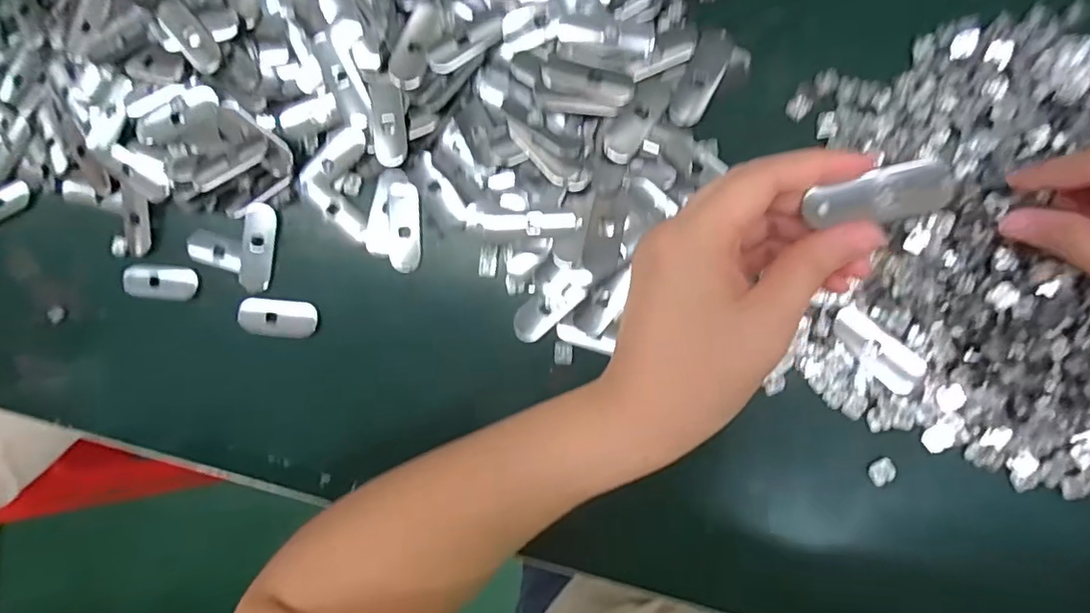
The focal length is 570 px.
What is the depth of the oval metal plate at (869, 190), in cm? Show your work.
Opposite edges: (800, 212), (956, 180)
Real span ≈ 5.9 cm
Span in pixels = √((956 − 800)² + (212 − 180)²) = 159 px
Distance = focal length × real span ÷ span in pixels = 570 × 5.9 ÷ 159 = 21.2 cm
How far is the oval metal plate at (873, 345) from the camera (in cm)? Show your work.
Opposite edges: (834, 319), (920, 384)
Real span ≈ 5.5 cm
Span in pixels = √((920 − 834)² + (384 − 319)²) = 108 px
Distance = focal length × real span ÷ span in pixels = 570 × 5.5 ÷ 108 = 29.0 cm
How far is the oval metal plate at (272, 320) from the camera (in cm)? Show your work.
Opposite edges: (237, 314), (318, 322)
Real span ≈ 5.0 cm
Span in pixels = √((318 − 237)² + (322 − 314)²) = 81 px
Distance = focal length × real span ÷ span in pixels = 570 × 5.0 ÷ 81 = 35.2 cm
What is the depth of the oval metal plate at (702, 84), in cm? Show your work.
Opposite edges: (724, 31), (677, 125)
Real span ≈ 5.7 cm
Span in pixels = √((724 − 677)² + (125 − 31)²) = 105 px
Distance = focal length × real span ÷ span in pixels = 570 × 5.7 ÷ 105 = 30.9 cm
